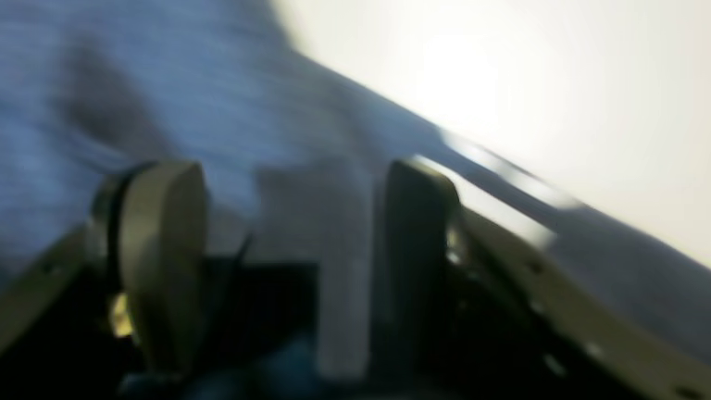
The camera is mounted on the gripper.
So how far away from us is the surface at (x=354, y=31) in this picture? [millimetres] The depth of the surface at (x=354, y=31) is 148mm.
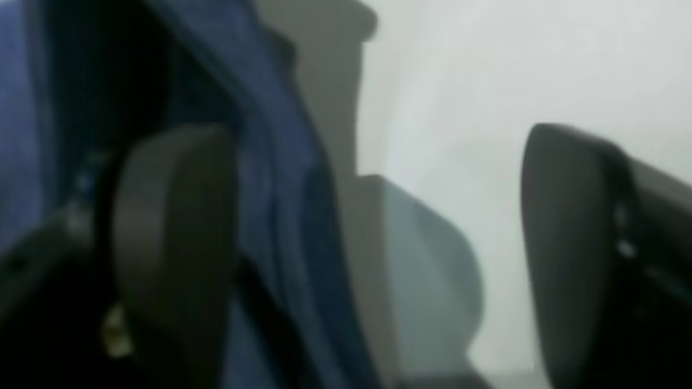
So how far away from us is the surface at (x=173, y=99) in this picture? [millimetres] The depth of the surface at (x=173, y=99) is 144mm.
